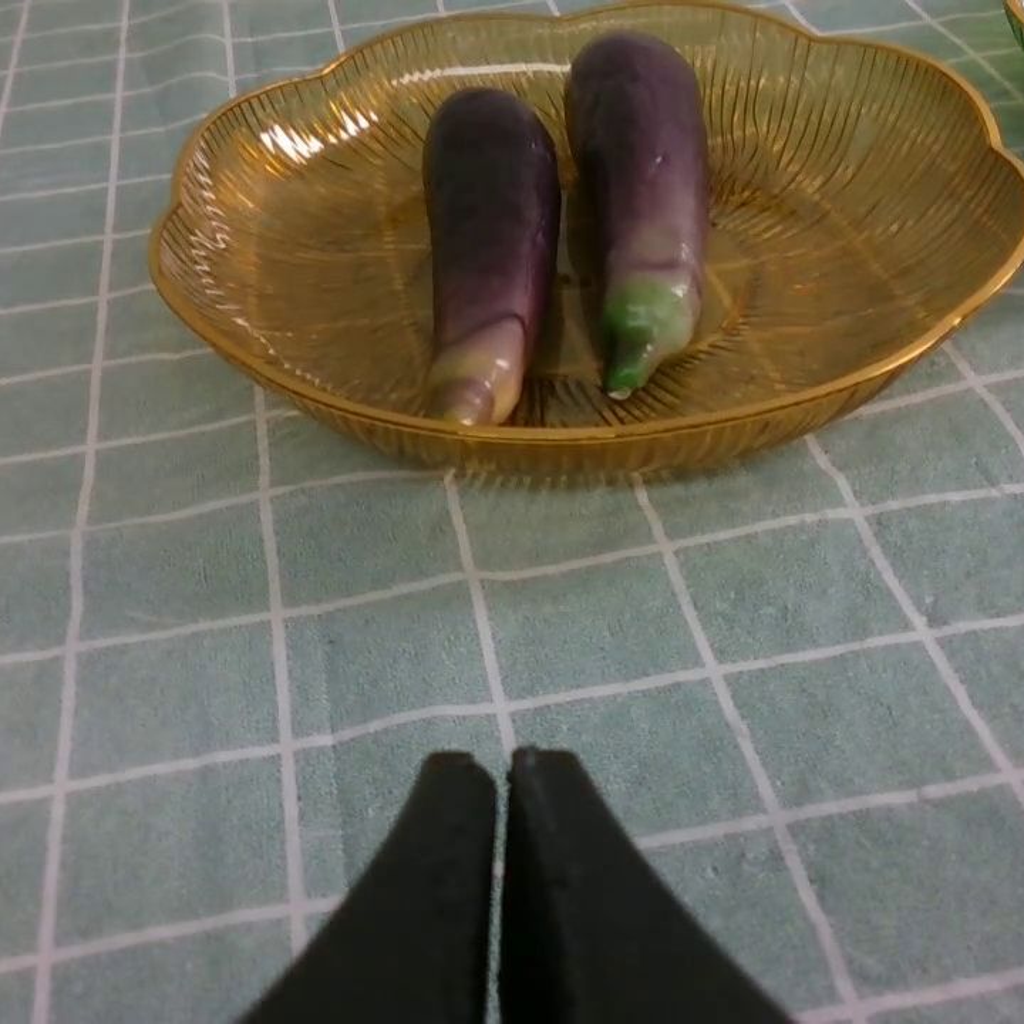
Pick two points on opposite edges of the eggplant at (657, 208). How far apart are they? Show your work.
Actual size ≈ 3.4 cm
Endpoints: (594, 218), (710, 201)
Apparent size = √((710 − 594)² + (218 − 201)²) = 117 px
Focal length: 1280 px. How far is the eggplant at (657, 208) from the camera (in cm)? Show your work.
Depth = focal length × actual size / apparent size = 1280 × 3.4 / 117 = 37.2 cm
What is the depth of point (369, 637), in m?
0.29
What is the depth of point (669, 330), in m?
0.34
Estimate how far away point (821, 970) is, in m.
0.23
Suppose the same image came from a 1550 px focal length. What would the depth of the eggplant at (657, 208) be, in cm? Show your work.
Depth = focal length × actual size / apparent size = 1550 × 3.4 / 117 = 45.0 cm
